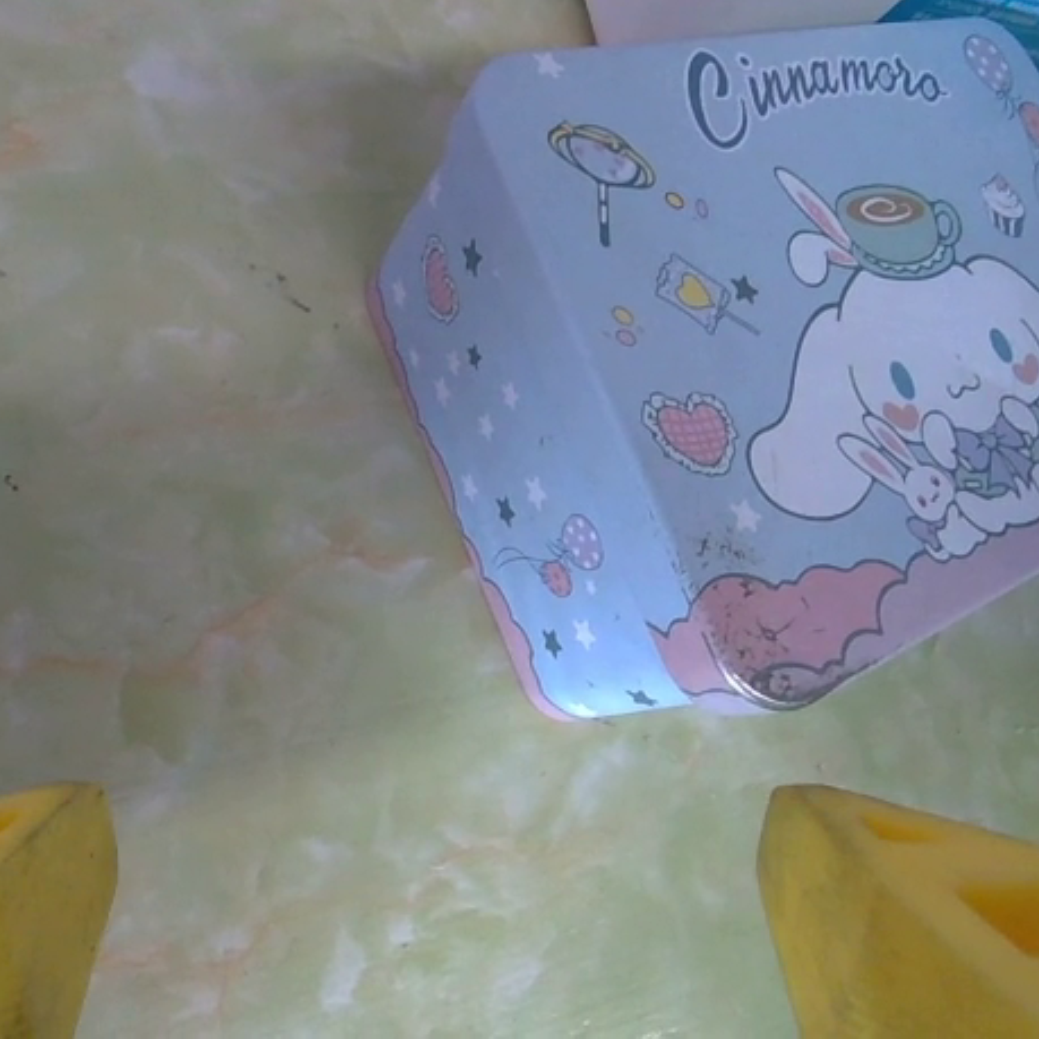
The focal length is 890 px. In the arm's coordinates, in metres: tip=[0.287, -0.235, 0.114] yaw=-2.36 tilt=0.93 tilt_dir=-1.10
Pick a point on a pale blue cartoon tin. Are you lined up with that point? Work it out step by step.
Pale blue cartoon tin: pixel (766, 324)
Spot straight below the gripper: (255, 795)
Gap right in the image ≈ 0.077 m
Gap up in the image ≈ 0.086 m
Image right, in the arm's axes = (cos(yaw), sin(yaw)) = (cos(-2.36), sin(-2.36)) = (-0.710, -0.704)
Image up, in the arm's axes = (-sin(yaw), cos(yaw)) = (0.704, -0.710)
Move = gap right × image right + gap up × image up = 0.077 × (-0.710, -0.704) + 0.086 × (0.704, -0.710) = (0.006, -0.115) m
Target = tip + move = (0.287, -0.235) + (0.006, -0.115) = (0.293, -0.350) m
Length of the move = √(0.006² + (-0.115)²) = 0.115 m
Lined up (within 0.02 m)? 0.115 ≥ 0.02, so no
